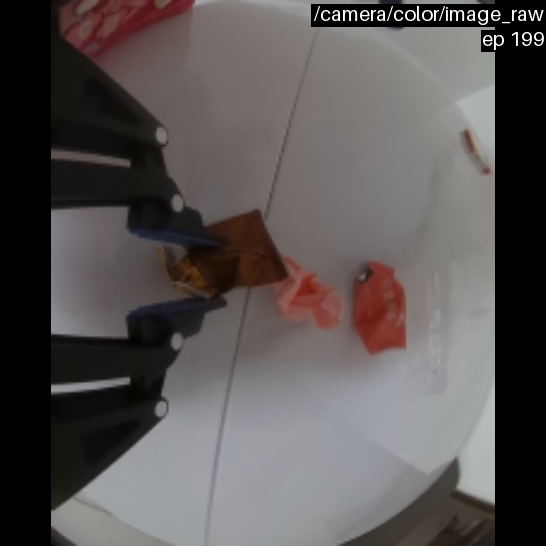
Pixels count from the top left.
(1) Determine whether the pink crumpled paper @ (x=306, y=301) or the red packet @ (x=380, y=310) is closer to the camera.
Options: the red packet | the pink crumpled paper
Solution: the pink crumpled paper
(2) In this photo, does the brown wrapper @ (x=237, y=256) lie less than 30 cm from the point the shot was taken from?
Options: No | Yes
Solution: Yes
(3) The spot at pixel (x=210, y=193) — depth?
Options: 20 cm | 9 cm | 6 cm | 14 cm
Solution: 14 cm
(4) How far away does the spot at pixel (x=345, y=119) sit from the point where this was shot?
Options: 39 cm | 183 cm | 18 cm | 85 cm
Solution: 18 cm
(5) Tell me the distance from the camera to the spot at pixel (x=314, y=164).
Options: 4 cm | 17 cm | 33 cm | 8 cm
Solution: 17 cm
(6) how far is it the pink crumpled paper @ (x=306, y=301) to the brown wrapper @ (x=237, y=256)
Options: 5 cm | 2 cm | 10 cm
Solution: 5 cm
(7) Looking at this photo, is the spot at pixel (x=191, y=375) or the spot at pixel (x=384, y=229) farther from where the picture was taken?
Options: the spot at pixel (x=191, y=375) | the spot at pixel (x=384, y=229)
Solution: the spot at pixel (x=384, y=229)
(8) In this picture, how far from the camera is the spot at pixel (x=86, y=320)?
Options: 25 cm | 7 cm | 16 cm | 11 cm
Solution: 11 cm
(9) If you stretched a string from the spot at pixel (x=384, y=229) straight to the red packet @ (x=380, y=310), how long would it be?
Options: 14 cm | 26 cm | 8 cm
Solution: 8 cm
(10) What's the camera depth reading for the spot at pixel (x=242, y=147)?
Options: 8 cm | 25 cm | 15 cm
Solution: 15 cm
